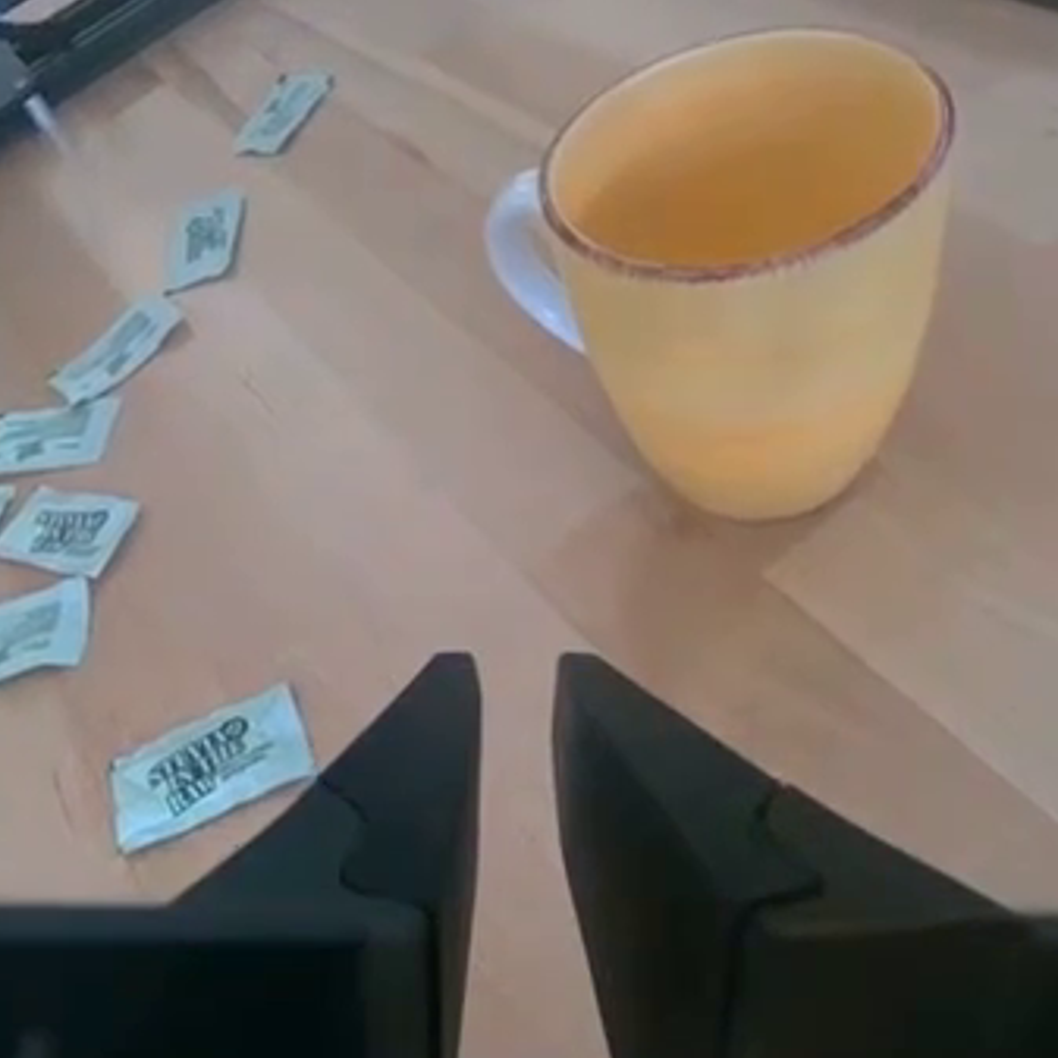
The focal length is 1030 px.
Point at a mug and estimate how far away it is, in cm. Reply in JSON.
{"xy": [733, 199], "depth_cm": 26.2}
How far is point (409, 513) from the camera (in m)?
0.330
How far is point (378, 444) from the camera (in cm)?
35.3
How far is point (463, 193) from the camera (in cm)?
42.4
